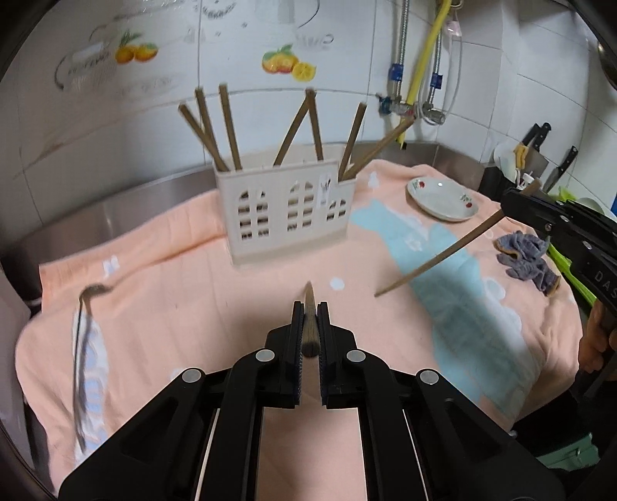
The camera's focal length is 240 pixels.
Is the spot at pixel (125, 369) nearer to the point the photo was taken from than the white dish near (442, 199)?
yes

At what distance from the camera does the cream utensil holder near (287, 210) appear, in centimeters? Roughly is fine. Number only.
30

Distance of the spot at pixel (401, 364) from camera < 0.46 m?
yes

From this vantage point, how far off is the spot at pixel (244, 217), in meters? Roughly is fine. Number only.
0.28

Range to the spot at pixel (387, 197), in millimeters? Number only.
516

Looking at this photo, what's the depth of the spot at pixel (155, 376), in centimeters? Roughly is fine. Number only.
19

